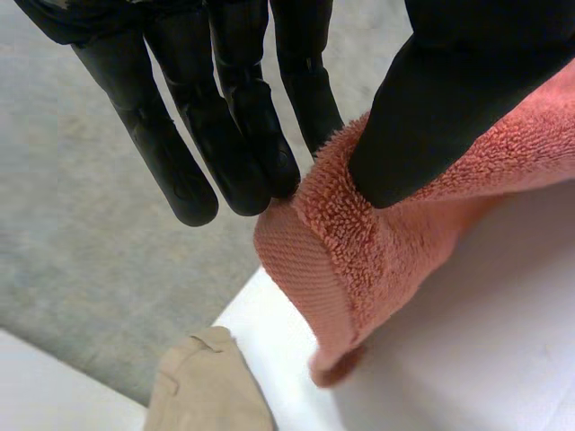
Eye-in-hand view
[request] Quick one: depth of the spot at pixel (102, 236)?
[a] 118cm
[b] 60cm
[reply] [b] 60cm
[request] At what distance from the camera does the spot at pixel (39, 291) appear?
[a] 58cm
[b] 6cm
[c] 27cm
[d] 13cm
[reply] [a] 58cm
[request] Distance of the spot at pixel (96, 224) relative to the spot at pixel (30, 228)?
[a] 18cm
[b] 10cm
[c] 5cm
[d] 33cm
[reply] [b] 10cm
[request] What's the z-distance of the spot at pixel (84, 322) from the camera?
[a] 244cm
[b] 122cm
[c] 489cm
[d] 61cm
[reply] [d] 61cm
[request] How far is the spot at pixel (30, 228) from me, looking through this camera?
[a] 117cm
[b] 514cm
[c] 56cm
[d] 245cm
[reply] [c] 56cm
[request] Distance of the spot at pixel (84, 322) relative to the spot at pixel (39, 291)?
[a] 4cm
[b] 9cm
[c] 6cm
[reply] [b] 9cm
